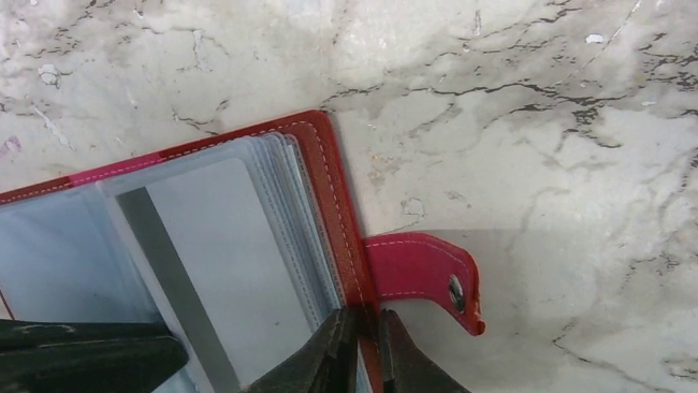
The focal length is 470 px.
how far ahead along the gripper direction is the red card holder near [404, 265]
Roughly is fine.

1 centimetre.

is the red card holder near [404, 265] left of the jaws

No.

